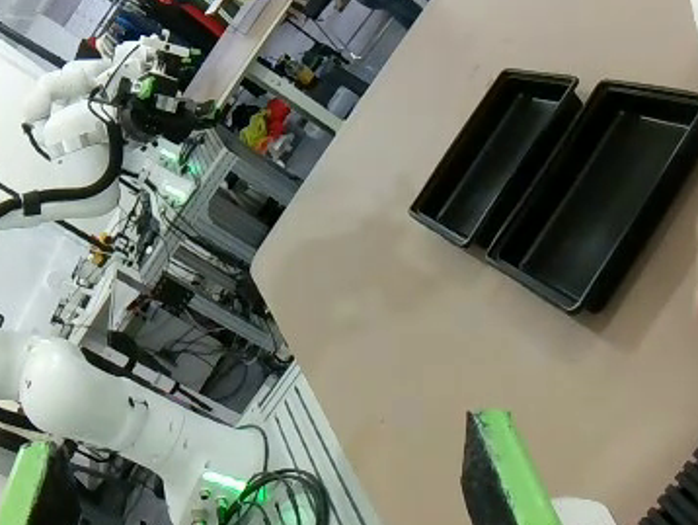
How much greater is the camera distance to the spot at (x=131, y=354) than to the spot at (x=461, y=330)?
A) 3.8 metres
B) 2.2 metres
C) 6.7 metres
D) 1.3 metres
B)

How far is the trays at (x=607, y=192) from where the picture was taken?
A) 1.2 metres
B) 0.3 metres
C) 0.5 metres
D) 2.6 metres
C)

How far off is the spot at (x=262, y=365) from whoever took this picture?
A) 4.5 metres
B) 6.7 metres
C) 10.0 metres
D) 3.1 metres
D)

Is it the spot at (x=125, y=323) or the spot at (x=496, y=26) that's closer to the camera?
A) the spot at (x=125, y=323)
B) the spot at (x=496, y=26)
B)

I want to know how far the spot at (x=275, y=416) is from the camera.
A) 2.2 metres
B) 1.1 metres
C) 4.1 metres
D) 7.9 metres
B)

